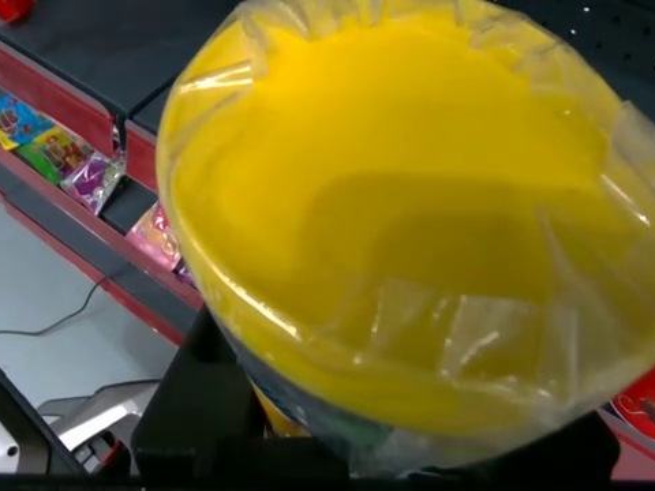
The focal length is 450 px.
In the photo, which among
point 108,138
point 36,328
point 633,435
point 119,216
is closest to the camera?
point 633,435

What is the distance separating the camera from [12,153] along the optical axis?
839 mm

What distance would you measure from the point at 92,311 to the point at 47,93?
958 mm

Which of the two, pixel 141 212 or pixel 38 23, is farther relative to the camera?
pixel 141 212

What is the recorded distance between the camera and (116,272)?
3.774ft

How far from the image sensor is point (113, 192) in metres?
0.803

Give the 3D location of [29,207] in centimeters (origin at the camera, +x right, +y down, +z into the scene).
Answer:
(-83.3, -10.5, 123.6)

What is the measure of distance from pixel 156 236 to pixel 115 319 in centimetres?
55.5

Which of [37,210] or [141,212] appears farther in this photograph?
[37,210]

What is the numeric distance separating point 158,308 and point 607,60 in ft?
3.355

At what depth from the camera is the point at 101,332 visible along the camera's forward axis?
1181 millimetres

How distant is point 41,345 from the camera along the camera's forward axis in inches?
46.06

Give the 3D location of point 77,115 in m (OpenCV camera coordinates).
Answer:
(-0.212, -0.111, 0.377)

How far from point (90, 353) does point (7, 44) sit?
954 millimetres

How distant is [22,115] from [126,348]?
614mm

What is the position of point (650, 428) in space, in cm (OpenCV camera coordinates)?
(16.9, 9.6, 24.3)

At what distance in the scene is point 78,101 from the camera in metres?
0.371

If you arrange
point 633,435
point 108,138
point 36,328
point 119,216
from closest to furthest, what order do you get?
point 633,435, point 108,138, point 119,216, point 36,328

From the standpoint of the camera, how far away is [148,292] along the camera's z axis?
113.0 centimetres

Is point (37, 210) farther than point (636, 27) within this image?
Yes

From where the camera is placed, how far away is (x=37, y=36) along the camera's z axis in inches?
15.75

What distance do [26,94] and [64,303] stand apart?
3.188ft

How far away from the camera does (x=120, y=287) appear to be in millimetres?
1136
